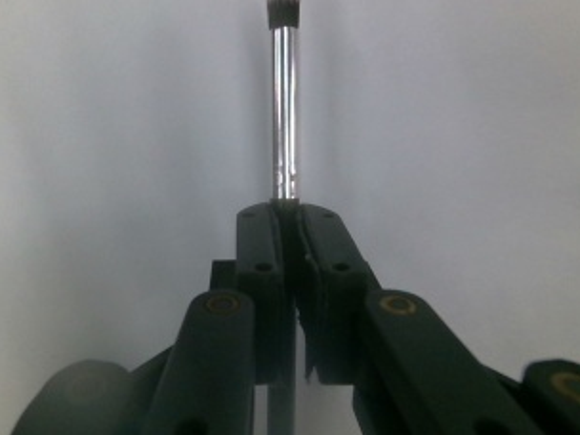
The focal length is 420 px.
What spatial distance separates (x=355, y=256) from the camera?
0.080m

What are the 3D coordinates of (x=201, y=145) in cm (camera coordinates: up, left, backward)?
(2.2, 2.7, -12.3)

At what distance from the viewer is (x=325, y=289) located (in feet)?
0.245

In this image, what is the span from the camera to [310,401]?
11.8 cm

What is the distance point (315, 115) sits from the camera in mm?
125

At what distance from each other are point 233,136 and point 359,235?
48 mm

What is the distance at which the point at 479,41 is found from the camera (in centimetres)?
12.8

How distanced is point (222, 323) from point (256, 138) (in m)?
0.073

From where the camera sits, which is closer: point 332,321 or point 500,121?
point 332,321

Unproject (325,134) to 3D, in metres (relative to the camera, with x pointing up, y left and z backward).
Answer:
(0.025, -0.010, -0.126)

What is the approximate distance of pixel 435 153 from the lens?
0.421 ft

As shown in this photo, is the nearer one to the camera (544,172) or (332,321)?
(332,321)

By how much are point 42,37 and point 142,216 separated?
0.063 metres

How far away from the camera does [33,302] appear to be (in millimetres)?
121

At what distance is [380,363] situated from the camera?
0.063 metres

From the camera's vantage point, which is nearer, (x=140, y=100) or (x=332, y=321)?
(x=332, y=321)

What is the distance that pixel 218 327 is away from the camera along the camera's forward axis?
6.3 cm

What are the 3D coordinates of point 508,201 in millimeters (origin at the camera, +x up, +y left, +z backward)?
(5, -65, -131)

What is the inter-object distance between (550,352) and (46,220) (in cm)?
15.9

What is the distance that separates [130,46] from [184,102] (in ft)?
0.077
